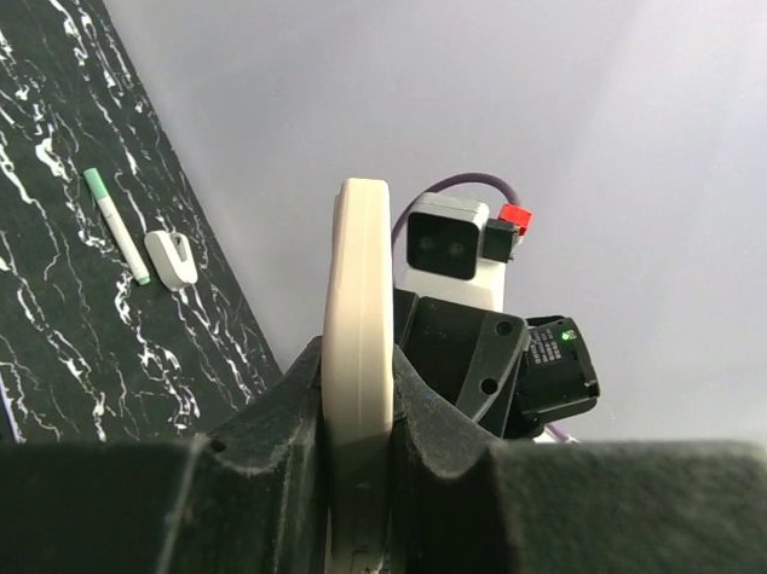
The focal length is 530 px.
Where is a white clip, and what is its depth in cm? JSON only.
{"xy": [168, 248], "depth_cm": 56.0}
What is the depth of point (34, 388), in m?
0.373
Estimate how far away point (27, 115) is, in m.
0.463
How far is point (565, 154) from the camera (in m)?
0.672
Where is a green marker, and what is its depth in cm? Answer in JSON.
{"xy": [126, 244], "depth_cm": 51.8}
